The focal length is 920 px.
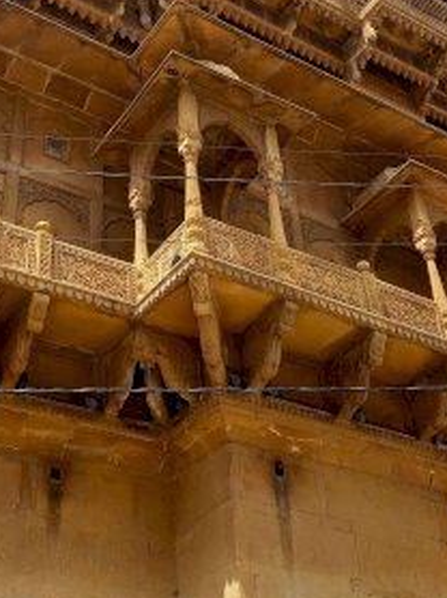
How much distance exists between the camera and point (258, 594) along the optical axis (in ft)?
28.8

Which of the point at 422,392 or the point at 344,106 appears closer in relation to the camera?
the point at 422,392

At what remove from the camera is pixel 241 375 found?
10.1 metres

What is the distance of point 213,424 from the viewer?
9712mm

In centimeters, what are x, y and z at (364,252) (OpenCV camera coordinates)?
(204, -68, 1337)

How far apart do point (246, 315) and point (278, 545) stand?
7.86 ft

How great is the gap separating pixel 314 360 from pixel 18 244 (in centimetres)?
374

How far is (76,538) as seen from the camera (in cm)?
922

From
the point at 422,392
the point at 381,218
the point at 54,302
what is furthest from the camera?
the point at 381,218

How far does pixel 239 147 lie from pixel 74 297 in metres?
3.98

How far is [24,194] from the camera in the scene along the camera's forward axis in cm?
1115

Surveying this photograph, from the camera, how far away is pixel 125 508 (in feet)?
31.9

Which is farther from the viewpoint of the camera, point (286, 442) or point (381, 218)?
point (381, 218)

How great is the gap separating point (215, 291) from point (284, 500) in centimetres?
224

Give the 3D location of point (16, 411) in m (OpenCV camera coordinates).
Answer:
(-2.07, 1.12, 9.35)

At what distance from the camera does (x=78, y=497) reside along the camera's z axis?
9.48 metres

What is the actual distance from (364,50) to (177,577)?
28.9 feet

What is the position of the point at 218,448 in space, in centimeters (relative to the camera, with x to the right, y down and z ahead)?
(-5, 154, 967)

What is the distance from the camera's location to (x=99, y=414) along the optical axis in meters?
9.82

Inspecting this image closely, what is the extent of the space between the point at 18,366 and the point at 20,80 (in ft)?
15.0

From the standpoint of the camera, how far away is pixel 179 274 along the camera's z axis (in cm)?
933

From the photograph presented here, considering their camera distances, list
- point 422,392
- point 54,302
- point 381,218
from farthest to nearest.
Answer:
point 381,218
point 422,392
point 54,302
